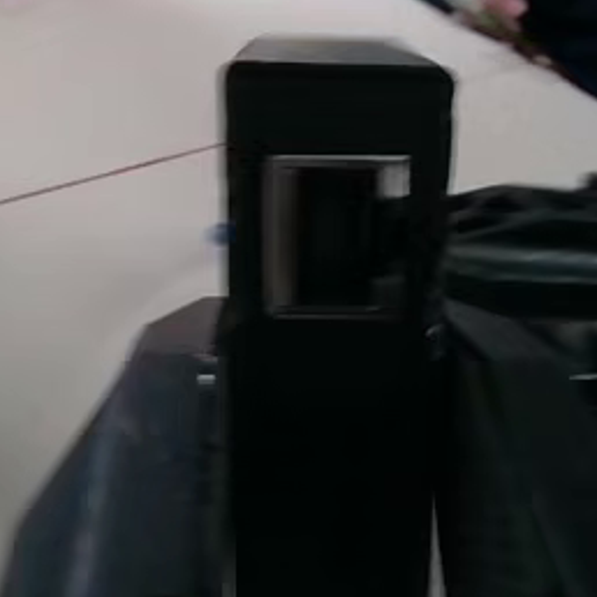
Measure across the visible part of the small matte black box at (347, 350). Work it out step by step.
Physical size ≈ 1.9 cm
Opposite edges: (220, 349), (426, 351)
Size in the image = sqrt((426 - 220)^2 + (351 - 349)^2) = 206 px
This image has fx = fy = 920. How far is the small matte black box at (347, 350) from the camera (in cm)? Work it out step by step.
Distance from the camera = focal length * physical size / size in the image = 920 * 1.9 / 206 = 8.5 cm
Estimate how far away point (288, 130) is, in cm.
8.5
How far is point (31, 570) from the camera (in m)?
0.06
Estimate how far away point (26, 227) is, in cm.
30.9
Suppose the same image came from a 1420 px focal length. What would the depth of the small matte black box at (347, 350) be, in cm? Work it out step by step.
Distance from the camera = focal length * physical size / size in the image = 1420 * 1.9 / 206 = 13.1 cm
